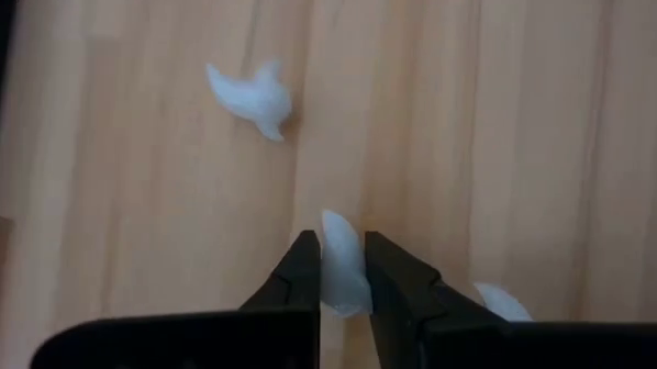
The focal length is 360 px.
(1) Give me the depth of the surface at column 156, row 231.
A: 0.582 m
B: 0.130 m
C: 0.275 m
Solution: B
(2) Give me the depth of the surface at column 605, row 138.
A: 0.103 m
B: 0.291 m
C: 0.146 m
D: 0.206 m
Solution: A
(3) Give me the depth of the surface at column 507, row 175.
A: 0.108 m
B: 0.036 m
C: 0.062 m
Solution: A
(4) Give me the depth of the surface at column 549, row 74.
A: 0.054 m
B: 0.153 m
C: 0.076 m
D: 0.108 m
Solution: D
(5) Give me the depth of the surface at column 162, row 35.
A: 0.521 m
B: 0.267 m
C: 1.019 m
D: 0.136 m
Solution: D
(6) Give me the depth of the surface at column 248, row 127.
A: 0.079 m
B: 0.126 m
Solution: B
